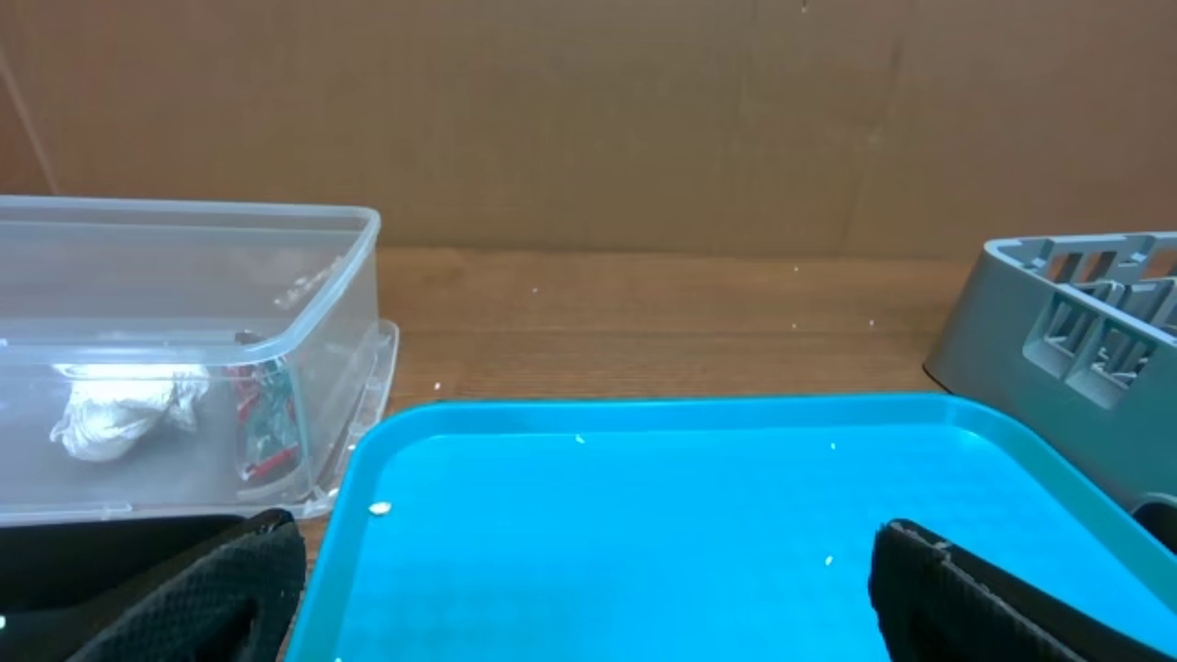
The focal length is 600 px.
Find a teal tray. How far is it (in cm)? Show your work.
Location: (644, 530)
Endpoints: (328, 533), (1136, 525)
Size in pixels = √((1136 - 328)² + (533 - 525)²) = 808 px
Actual size ≈ 40.8 cm
Distance from the camera = focal length · actual size / size in pixels = 600 · 40.8 / 808 = 30.3 cm
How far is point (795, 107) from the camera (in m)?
0.562
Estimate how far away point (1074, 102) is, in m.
0.583
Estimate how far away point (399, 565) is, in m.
0.279
